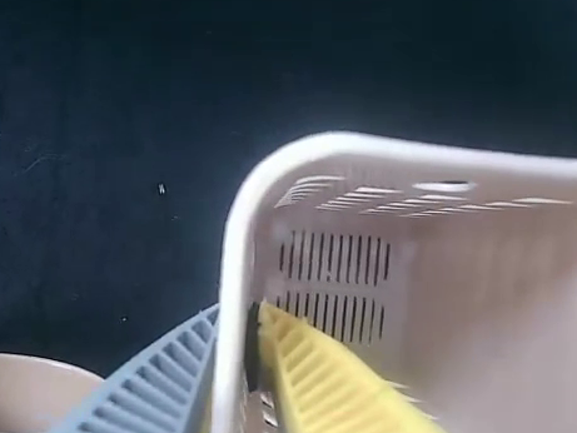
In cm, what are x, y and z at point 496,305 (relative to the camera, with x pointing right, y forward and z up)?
(6.2, 17.0, -2.7)

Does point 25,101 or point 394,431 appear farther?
point 25,101

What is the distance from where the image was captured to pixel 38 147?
0.803 feet

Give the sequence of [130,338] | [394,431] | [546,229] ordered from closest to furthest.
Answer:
1. [394,431]
2. [546,229]
3. [130,338]

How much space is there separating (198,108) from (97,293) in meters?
0.09

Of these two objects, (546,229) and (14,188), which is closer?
(546,229)

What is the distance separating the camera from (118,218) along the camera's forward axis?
0.790 ft

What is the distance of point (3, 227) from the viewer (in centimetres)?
23.9

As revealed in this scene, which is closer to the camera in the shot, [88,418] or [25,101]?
[88,418]

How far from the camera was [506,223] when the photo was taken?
0.17m

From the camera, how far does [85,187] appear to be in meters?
0.24

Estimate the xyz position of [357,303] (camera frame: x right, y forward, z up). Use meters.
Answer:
(0.028, 0.229, -0.035)

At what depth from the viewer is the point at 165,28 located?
0.25 meters

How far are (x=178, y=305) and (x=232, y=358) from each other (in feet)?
0.45

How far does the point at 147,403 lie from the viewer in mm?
97

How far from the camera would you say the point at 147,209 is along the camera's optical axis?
0.24 meters

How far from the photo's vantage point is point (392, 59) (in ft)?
0.83

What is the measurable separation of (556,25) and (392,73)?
0.254 feet

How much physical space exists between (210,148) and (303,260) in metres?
0.06

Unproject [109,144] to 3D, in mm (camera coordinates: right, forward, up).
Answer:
(-76, 245, 31)

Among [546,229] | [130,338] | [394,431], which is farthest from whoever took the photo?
[130,338]

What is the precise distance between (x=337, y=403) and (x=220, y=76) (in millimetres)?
183

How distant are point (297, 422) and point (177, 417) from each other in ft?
0.07
